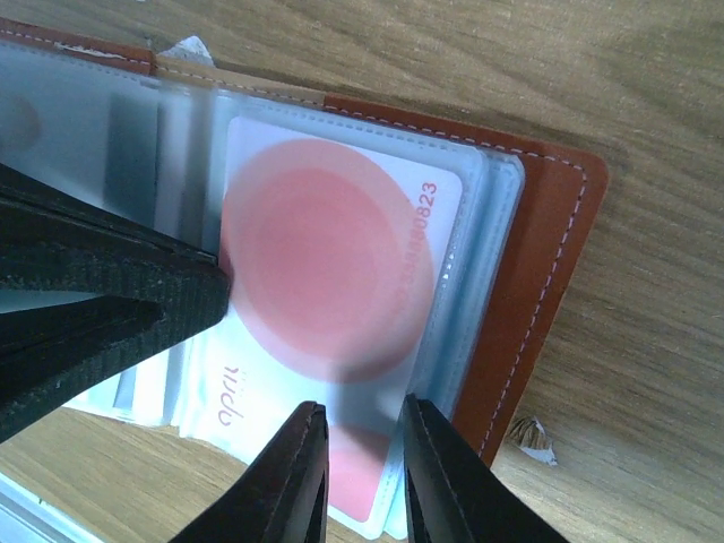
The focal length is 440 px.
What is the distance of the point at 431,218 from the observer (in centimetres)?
8.2

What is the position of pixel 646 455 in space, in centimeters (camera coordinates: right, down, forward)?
(6.1, 3.9, 9.4)

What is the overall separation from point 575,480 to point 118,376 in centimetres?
12.0

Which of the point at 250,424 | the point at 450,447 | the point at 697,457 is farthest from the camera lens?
the point at 250,424

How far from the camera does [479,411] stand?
0.322ft

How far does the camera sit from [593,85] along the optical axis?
3.17 inches

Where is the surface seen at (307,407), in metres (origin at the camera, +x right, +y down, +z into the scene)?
(-0.011, 0.027, 0.088)

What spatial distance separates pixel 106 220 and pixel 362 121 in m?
0.057

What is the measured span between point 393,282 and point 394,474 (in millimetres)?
46

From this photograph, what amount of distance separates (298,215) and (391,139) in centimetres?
2.6

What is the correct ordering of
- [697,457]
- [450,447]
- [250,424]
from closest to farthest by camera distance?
1. [450,447]
2. [697,457]
3. [250,424]

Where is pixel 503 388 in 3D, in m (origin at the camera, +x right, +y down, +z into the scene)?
(0.030, 0.025, 0.095)

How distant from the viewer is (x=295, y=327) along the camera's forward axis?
0.336 ft

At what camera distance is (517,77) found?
8.4 centimetres

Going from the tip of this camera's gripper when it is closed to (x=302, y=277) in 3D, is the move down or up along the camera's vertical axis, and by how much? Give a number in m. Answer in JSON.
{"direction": "up", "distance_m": 0.032}

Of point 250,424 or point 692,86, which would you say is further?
point 250,424

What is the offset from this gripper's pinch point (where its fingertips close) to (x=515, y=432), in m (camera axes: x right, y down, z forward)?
(0.035, 0.004, 0.007)

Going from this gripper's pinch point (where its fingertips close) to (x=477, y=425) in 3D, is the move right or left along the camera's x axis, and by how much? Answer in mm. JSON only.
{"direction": "right", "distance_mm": 25}

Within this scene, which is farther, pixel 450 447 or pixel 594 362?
pixel 594 362

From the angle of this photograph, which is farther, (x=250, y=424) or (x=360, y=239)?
(x=250, y=424)

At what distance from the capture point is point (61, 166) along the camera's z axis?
4.12 inches

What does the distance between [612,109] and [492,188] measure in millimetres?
27

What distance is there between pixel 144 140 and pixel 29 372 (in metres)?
0.055

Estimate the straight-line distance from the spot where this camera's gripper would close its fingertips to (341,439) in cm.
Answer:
1.2

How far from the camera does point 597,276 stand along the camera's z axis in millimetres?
88

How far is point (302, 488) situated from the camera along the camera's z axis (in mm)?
73

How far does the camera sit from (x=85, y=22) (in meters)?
0.113
